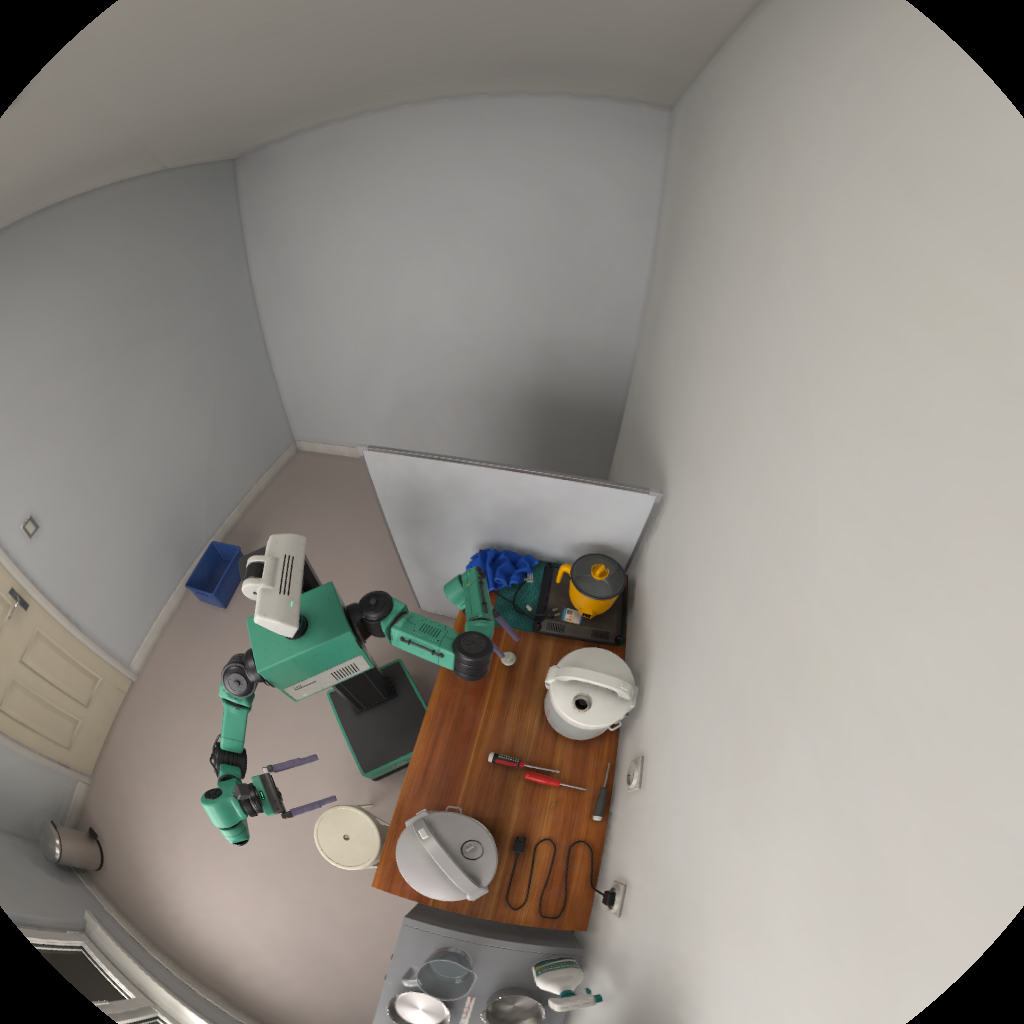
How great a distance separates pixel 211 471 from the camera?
2161 mm

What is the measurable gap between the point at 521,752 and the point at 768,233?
4.386ft

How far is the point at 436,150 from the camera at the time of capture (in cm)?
138.7

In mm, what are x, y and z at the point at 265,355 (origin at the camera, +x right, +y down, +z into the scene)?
(-1918, -1218, 2441)

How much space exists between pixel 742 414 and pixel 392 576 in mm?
2078

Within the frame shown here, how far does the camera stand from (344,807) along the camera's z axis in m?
0.992

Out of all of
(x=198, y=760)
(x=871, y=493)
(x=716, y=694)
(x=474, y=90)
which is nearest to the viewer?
(x=871, y=493)

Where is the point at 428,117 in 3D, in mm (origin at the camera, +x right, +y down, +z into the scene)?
(-433, -2047, 1242)

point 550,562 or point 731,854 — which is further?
point 550,562

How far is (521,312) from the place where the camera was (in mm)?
2012

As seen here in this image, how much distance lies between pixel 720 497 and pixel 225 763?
1271mm

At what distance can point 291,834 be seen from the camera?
1.149m

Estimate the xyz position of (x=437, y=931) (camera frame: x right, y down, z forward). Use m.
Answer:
(-0.180, 1.013, 0.532)

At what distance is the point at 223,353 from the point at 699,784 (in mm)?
3160

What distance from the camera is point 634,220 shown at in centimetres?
151.2

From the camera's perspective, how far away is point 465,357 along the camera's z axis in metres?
2.281

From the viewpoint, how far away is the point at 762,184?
1.442 feet

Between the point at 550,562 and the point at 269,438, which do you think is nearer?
the point at 550,562

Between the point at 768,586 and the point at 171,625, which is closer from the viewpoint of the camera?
the point at 768,586

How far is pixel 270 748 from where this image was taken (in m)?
1.437

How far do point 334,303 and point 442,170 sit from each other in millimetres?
1120

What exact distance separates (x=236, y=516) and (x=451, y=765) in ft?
8.474

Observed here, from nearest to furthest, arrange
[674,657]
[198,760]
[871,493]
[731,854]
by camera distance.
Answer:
1. [871,493]
2. [731,854]
3. [674,657]
4. [198,760]
